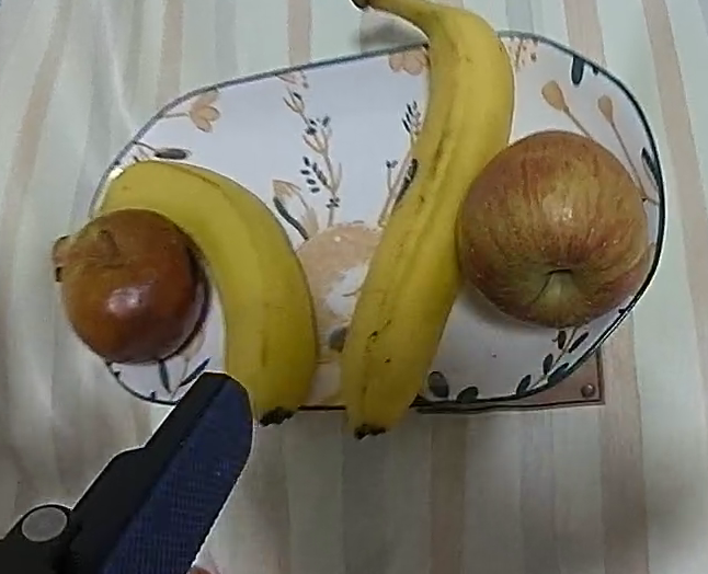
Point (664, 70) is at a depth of 0.262 metres.
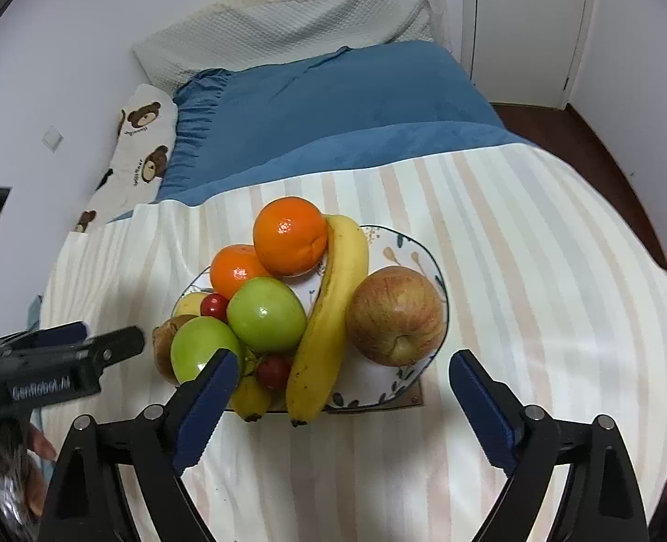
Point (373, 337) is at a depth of 0.164 metres.
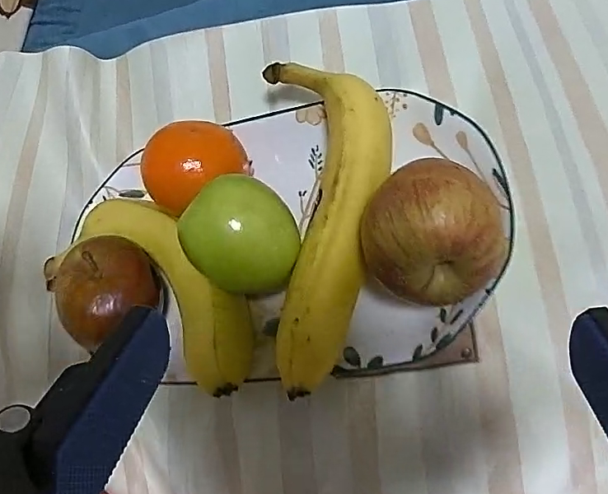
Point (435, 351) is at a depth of 0.232 metres.
